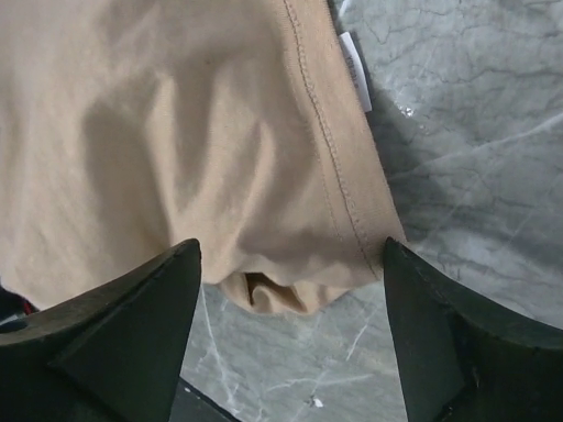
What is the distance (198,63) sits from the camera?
6.32 inches

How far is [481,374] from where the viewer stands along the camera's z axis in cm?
6.3

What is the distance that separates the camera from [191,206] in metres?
0.17

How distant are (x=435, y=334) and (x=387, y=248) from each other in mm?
54

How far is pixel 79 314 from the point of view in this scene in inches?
3.32

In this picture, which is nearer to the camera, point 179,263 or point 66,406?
point 66,406

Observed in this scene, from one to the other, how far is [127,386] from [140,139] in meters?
0.10

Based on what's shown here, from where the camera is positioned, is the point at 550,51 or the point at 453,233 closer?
the point at 550,51

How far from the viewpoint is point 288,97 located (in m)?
0.17

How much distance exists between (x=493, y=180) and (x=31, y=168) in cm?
17.7

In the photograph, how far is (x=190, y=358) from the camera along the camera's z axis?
343mm

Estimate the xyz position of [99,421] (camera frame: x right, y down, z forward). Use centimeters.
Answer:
(-3.3, 3.8, 8.1)

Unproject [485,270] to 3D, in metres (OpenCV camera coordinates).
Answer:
(0.077, 0.023, 0.160)

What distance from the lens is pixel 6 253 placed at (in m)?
0.21

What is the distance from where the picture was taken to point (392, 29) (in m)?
0.15

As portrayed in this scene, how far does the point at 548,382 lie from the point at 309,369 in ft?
0.71

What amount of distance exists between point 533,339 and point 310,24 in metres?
0.13

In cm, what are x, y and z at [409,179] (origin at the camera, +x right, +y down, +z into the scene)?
(5.0, -1.2, 16.5)

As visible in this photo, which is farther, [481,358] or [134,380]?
[134,380]

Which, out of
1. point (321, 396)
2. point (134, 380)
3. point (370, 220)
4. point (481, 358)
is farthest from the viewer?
point (321, 396)

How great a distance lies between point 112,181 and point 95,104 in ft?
0.10

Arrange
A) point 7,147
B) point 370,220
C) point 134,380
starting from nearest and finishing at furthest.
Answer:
point 134,380 → point 370,220 → point 7,147

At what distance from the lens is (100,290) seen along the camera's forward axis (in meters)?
0.10
